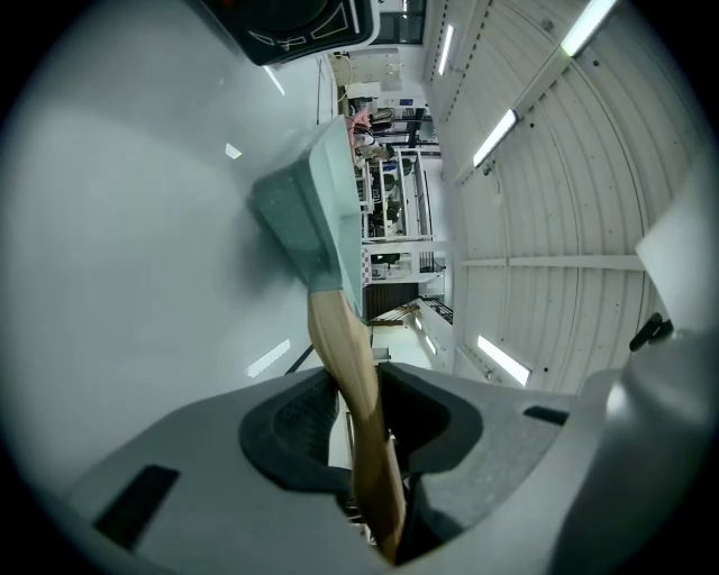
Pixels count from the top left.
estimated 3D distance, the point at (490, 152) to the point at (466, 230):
1.9 m
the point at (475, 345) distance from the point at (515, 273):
1.9 m
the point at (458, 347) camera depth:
3.5 m
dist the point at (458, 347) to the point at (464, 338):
0.3 m
